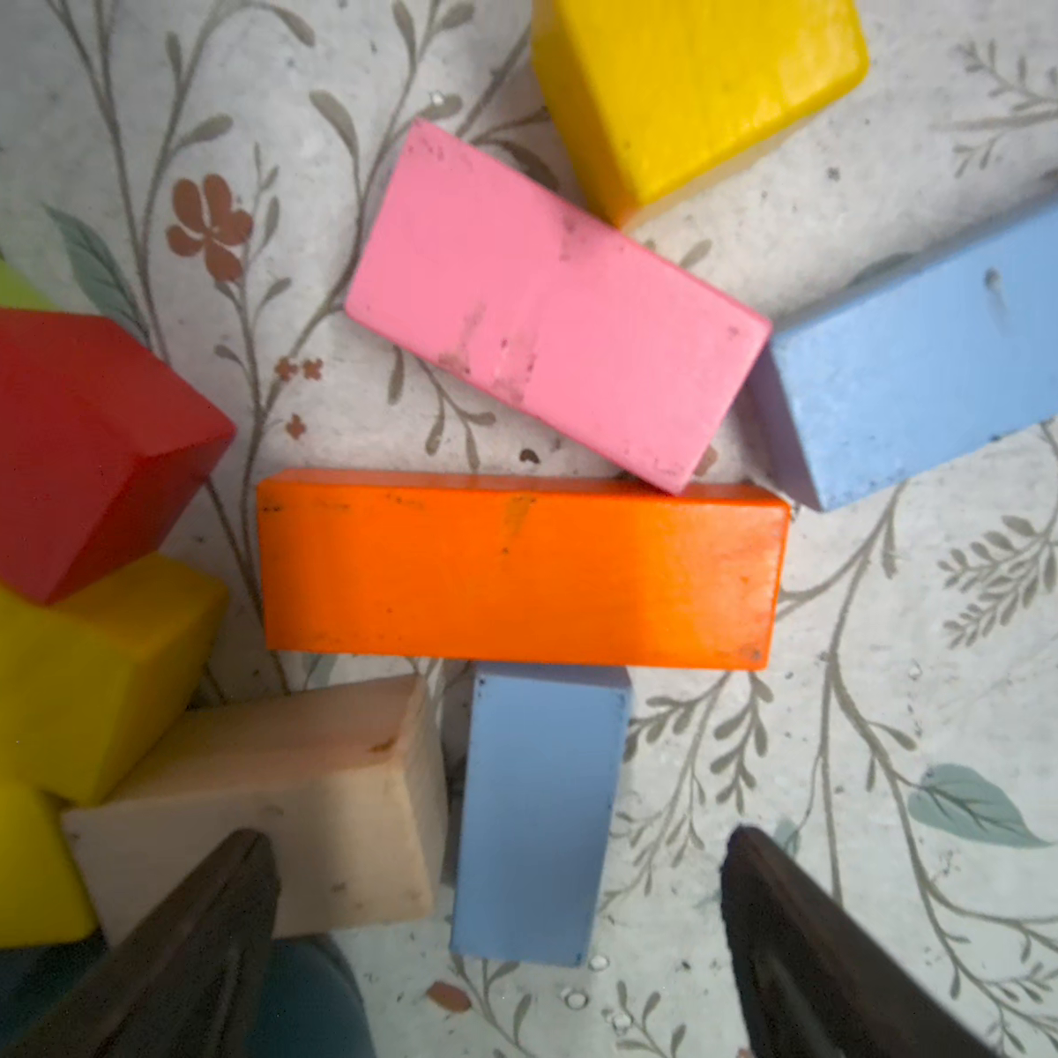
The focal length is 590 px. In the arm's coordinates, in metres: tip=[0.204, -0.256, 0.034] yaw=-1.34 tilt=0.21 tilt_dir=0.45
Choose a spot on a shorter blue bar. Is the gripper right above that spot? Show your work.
Shorter blue bar: at (539, 804)
Where the gripper would land: (515, 783)
Gap right in the picture ≈ 0.004 m
Gap up in the picture ≈ -0.004 m
Picture right, in the arm's axes = (cos(yaw), sin(yaw)) = (cos(-1.34), sin(-1.34)) = (0.229, -0.973)
Picture up, in the arm's axes = (-sin(yaw), cos(yaw)) = (0.973, 0.229)
Move = gap right × picture right + gap up × picture up = 0.004 × (0.229, -0.973) + (-0.004) × (0.973, 0.229) = (-0.003, -0.005) m
Goal = tip + move = (0.204, -0.256) + (-0.003, -0.005) = (0.201, -0.261) m
Distance to move = √((-0.003)² + (-0.005)²) = 0.006 m
Lined up (within 0.02 m)? 0.006 < 0.02, so yes
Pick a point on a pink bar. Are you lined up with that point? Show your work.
Pink bar: at (549, 309)
Where the gripper would land: (515, 783)
Gap right in the picture ≈ 0.005 m
Gap up in the picture ≈ 0.080 m
Picture right, in the arm's axes = (cos(yaw), sin(yaw)) = (cos(-1.34), sin(-1.34)) = (0.229, -0.973)
Picture up, in the arm's axes = (-sin(yaw), cos(yaw)) = (0.973, 0.229)
Move = gap right × picture right + gap up × picture up = 0.005 × (0.229, -0.973) + 0.080 × (0.973, 0.229) = (0.079, 0.013) m
Goal = tip + move = (0.204, -0.256) + (0.079, 0.013) = (0.283, -0.243) m
Distance to move = √(0.079² + 0.013²) = 0.080 m
Lined up (within 0.02 m)? 0.080 ≥ 0.02, so no
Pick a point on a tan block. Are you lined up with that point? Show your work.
Tan block: at (291, 797)
Where the gripper would land: (515, 783)
Gap right in the picture ≈ -0.034 m
Gap up in the picture ≈ 0.011 m, after correcting for the viewing angle (in raw pixels, the point is below the landing spot)
Picture right, in the arm's axes = (cos(yaw), sin(yaw)) = (cos(-1.34), sin(-1.34)) = (0.229, -0.973)
Picture up, in the arm's axes = (-sin(yaw), cos(yaw)) = (0.973, 0.229)
Move = gap right × picture right + gap up × picture up = -0.034 × (0.229, -0.973) + 0.011 × (0.973, 0.229) = (0.003, 0.036) m
Goal = tip + move = (0.204, -0.256) + (0.003, 0.036) = (0.207, -0.220) m
Distance to move = √(0.003² + 0.036²) = 0.036 m
Lined up (within 0.02 m)? 0.036 ≥ 0.02, so no
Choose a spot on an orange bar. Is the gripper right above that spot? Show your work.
Orange bar: at (519, 569)
Where the gripper would land: (515, 783)
Gap right in the picture ≈ 0.000 m
Gap up in the picture ≈ 0.040 m
Picture right, in the arm's axes = (cos(yaw), sin(yaw)) = (cos(-1.34), sin(-1.34)) = (0.229, -0.973)
Picture up, in the arm's axes = (-sin(yaw), cos(yaw)) = (0.973, 0.229)
Move = gap right × picture right + gap up × picture up = 0.000 × (0.229, -0.973) + 0.040 × (0.973, 0.229) = (0.039, 0.009) m
Goal = tip + move = (0.204, -0.256) + (0.039, 0.009) = (0.243, -0.247) m
Distance to move = √(0.039² + 0.009²) = 0.040 m
Lined up (within 0.02 m)? 0.040 ≥ 0.02, so no
